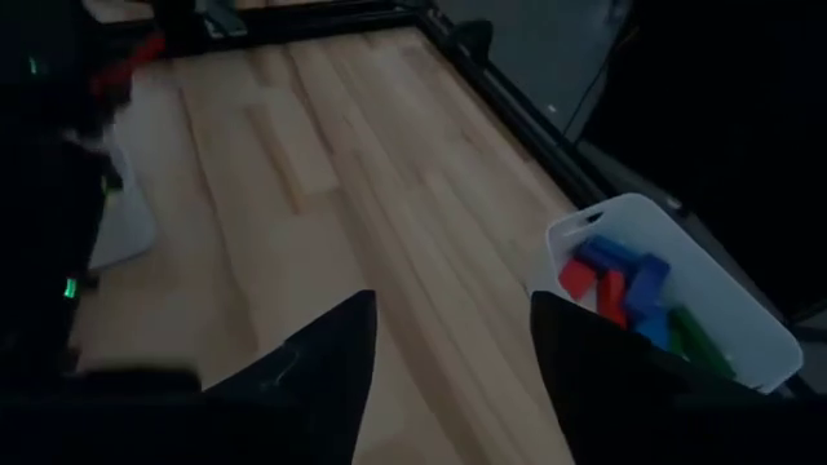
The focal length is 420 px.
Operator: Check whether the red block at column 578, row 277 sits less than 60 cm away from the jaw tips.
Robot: Yes.
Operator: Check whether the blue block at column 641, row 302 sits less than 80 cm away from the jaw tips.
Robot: Yes.
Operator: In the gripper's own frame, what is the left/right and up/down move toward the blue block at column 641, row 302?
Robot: Right by 19.6 cm, down by 13.9 cm.
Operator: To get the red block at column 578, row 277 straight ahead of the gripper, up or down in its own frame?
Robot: Down.
